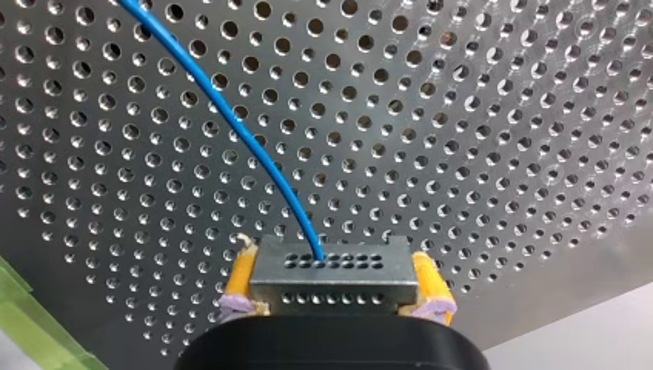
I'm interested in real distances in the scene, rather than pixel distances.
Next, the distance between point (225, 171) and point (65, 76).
That's roughly 3.9in.
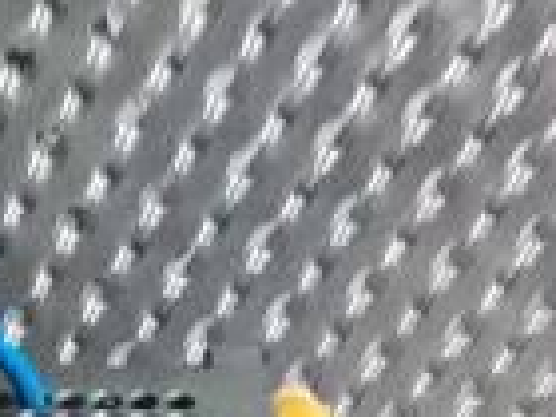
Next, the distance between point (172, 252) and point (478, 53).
That's roughly 3.1in.
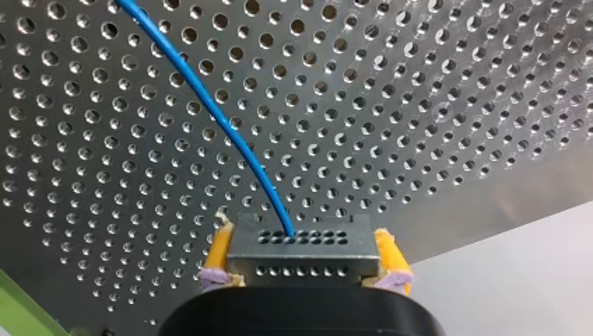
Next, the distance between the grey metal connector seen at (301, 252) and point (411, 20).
That's roughly 7.7in.
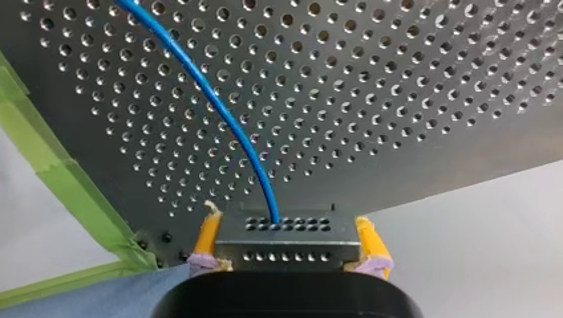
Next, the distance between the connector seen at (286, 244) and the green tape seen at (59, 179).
That's roughly 13.0in.
